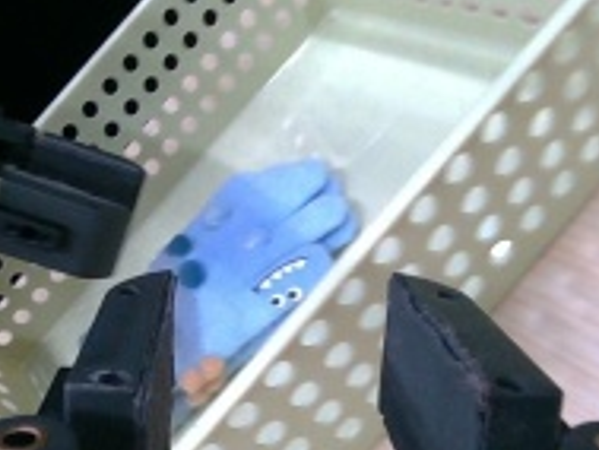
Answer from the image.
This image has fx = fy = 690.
From where the camera stands, is the glove at (261, 251) or pixel (530, 118) closer?
A) pixel (530, 118)
B) the glove at (261, 251)
Answer: A) pixel (530, 118)
Tell me how far into the scene pixel (61, 327) sits, measured from the camera.
A) 4 in
B) 8 in
C) 14 in
D) 3 in
Answer: C) 14 in
How much distance separates the camera from the basket at (559, 71)?
A) 14 in
B) 8 in
Answer: B) 8 in
distance from pixel (530, 118) to pixel (236, 160)?
A) 7 in
B) 5 in
Answer: A) 7 in
Please report the distance between the lens and pixel (239, 115).
A) 8 in
B) 4 in
C) 15 in
Answer: C) 15 in
Find the real distance, not the image one, between the glove at (261, 251) and the basket at (559, 71).
A) 2 in
B) 5 in
Answer: B) 5 in
Please report how much more distance separates the camera from pixel (236, 160) than from pixel (581, 45).
A) 4 in
B) 2 in
C) 10 in
D) 6 in
Answer: D) 6 in
